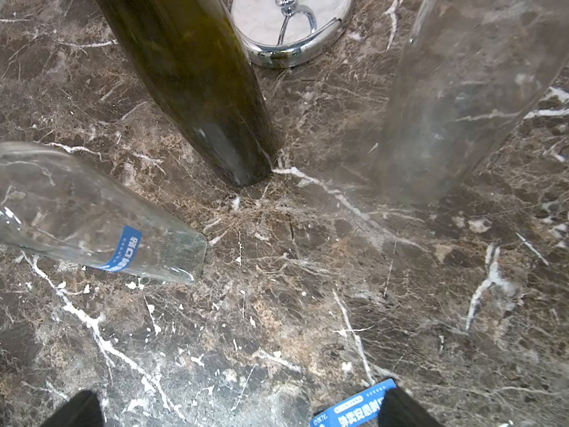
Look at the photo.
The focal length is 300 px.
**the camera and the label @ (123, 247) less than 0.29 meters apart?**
yes

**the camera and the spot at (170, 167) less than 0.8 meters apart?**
yes

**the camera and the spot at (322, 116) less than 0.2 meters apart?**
no

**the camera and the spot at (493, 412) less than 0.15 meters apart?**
no

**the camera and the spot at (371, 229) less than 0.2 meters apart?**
no

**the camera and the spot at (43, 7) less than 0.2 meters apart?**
no

